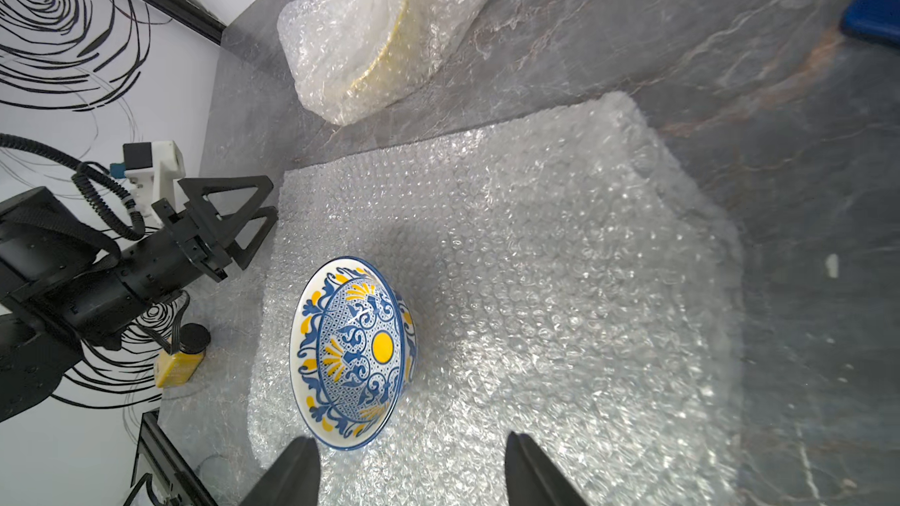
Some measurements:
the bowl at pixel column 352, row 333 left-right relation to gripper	left
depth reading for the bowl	11.1 inches
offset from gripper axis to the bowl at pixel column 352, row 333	2.0 inches to the left and 3.5 inches down
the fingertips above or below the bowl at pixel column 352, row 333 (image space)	below
